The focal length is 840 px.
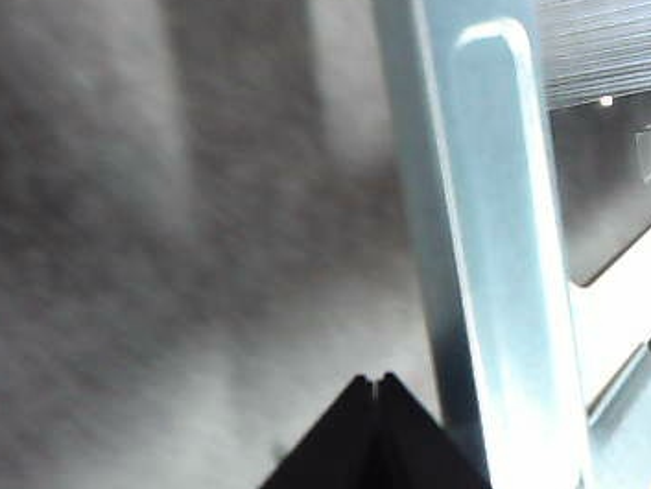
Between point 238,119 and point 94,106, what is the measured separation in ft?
0.091

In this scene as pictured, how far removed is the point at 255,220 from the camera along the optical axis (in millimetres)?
145

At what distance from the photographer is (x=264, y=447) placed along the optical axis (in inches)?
5.98

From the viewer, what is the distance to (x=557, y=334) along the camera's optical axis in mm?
127

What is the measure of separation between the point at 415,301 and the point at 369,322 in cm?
1.7

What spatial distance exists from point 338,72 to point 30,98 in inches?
2.50

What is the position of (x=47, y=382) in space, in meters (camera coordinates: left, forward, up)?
(0.037, 0.117, -0.019)

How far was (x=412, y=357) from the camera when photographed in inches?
7.34

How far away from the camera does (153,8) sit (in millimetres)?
125

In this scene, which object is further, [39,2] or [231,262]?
[231,262]

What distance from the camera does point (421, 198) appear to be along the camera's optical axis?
108 millimetres

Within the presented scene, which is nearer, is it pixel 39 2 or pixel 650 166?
pixel 39 2

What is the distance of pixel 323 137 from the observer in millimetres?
156

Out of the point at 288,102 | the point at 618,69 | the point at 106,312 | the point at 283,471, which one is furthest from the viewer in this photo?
the point at 618,69

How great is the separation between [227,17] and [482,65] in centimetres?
4.8

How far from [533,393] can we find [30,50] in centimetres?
8.4

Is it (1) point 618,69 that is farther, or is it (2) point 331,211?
(1) point 618,69

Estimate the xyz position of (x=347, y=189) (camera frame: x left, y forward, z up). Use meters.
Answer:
(-0.004, 0.164, 0.011)

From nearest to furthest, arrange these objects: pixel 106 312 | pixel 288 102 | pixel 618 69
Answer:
pixel 106 312 → pixel 288 102 → pixel 618 69

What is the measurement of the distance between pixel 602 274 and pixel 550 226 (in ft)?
0.246

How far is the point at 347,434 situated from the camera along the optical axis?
0.337ft

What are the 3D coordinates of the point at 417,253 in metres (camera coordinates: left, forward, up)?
(-0.012, 0.111, -0.001)

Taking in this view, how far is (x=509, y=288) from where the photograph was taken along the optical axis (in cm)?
11.7
